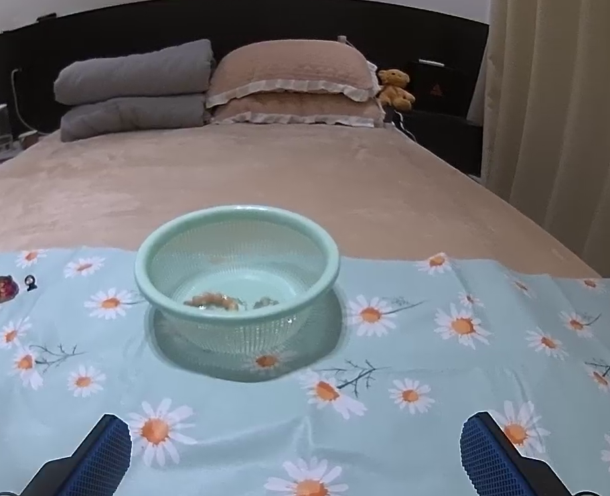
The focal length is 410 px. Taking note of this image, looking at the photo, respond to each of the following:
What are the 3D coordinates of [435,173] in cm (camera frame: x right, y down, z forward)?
(34.5, -20.4, 104.9)

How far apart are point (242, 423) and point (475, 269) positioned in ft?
1.256

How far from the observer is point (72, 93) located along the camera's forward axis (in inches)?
54.03

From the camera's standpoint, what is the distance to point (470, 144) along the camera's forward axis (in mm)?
1792

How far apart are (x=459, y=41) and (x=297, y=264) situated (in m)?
1.930

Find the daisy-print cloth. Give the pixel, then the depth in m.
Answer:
(291, 427), 0.308 m

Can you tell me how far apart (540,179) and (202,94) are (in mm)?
1357

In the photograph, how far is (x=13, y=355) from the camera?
34.6 cm

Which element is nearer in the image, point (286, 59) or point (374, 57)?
point (286, 59)

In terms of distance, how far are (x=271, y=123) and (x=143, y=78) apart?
533 mm

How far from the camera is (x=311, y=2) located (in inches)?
67.89

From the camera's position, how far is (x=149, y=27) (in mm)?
1667

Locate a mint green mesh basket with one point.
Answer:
(157, 273)

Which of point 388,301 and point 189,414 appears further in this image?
point 388,301

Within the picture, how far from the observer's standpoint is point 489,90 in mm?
1644

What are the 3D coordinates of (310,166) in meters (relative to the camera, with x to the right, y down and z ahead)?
(0.014, -0.198, 0.989)

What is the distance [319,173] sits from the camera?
93.0 cm

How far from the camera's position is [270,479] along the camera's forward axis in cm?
26.8

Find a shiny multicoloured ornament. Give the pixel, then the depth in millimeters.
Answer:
(1, 287), 445 millimeters

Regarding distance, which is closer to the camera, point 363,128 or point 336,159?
point 336,159
